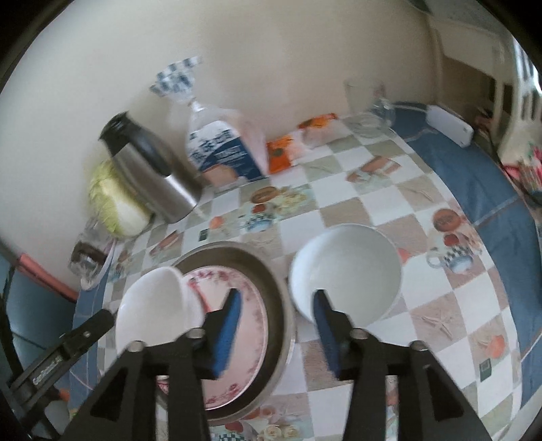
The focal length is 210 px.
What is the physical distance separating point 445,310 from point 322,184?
0.894 feet

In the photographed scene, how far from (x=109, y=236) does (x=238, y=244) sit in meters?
0.588

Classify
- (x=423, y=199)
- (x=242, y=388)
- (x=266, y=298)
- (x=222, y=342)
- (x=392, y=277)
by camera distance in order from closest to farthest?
(x=222, y=342) < (x=242, y=388) < (x=392, y=277) < (x=266, y=298) < (x=423, y=199)

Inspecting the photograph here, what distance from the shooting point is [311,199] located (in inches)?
13.00

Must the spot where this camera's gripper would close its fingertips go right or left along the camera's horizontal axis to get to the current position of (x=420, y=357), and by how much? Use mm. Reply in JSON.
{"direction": "right", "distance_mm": 55}

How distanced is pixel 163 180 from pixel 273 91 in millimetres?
313

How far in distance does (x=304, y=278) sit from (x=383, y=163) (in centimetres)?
25.7

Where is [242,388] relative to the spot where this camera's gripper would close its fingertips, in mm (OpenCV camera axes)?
(-31, 103, 28)

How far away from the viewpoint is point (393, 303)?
6.27 inches

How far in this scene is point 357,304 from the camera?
209mm

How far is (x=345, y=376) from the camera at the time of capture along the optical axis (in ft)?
0.206

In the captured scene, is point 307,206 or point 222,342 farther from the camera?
point 307,206

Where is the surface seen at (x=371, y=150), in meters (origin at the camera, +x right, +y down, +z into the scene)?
(0.185, -0.169, 0.342)

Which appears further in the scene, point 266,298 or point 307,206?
point 307,206

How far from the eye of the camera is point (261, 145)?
36.7 centimetres

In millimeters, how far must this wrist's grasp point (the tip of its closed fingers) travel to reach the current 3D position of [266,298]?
87

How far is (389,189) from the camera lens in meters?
0.286

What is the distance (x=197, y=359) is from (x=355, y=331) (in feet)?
0.211

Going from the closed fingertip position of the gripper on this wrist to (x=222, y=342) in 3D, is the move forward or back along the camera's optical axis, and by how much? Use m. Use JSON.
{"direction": "back", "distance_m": 0.054}

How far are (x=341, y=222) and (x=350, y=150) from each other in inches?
6.88

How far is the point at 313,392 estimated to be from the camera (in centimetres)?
18.3

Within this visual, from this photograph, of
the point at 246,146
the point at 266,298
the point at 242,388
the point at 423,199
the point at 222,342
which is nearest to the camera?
the point at 222,342

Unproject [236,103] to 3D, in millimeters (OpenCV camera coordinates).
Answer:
(-87, -311, 402)

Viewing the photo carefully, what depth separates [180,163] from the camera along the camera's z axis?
40.6 centimetres

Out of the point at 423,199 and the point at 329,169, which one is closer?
the point at 423,199

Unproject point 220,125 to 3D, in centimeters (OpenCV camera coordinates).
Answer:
(-9.3, -19.4, 30.9)

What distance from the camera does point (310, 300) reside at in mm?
210
